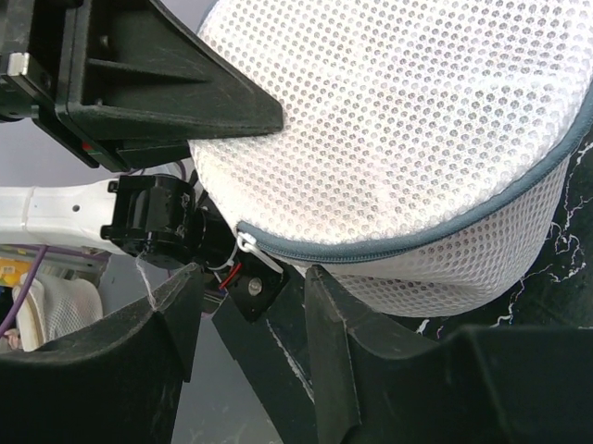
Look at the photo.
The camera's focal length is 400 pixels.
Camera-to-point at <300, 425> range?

Around 35 centimetres.

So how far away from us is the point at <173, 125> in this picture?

Around 16 centimetres.

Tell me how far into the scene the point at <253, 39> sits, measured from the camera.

Around 18 centimetres.

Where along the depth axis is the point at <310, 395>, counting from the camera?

Around 35 centimetres.

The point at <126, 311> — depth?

Around 9 centimetres.

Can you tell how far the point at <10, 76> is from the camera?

Around 13 centimetres.

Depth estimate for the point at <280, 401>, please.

Around 37 centimetres.

